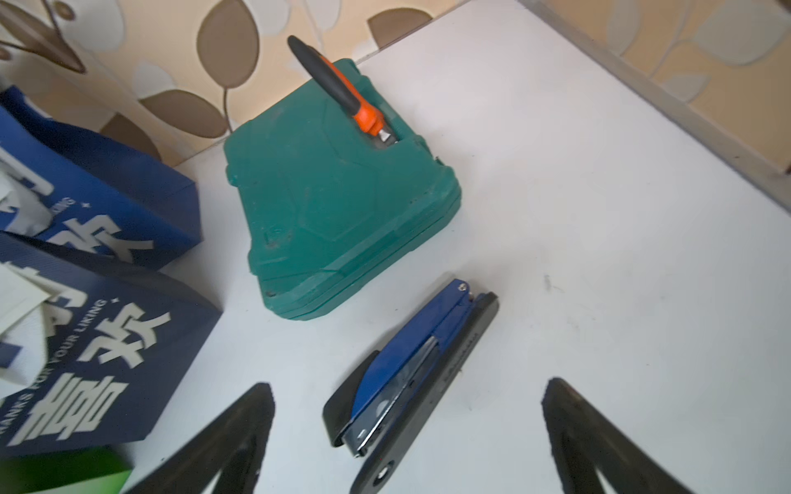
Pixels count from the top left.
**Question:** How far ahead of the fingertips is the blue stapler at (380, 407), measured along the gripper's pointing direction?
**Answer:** 61 mm

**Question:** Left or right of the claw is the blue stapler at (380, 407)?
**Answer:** left

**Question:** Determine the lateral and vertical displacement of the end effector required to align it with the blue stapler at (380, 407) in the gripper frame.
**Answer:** 16 mm left; 94 mm down

